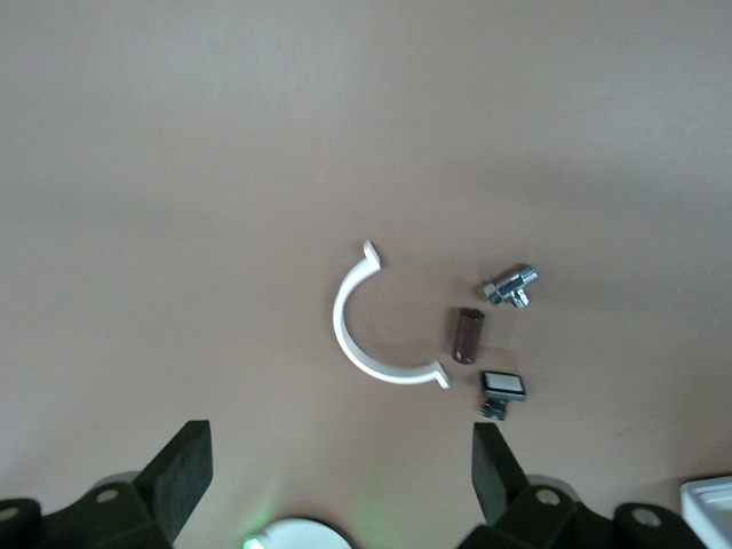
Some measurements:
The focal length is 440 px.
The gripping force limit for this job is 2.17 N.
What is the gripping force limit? The gripping force limit is 2.17 N.
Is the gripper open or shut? The gripper is open, with its two black fingers well apart.
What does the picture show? A robot gripper's black fingers face a plain beige surface holding a white curved part, a shiny metal fitting, a dark brown cylinder and a small black part with a pale top.
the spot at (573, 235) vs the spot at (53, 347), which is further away the spot at (53, 347)
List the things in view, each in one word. Bracket, fitting, cylinder, switch, gripper
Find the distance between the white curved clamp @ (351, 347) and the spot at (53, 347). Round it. 41 centimetres
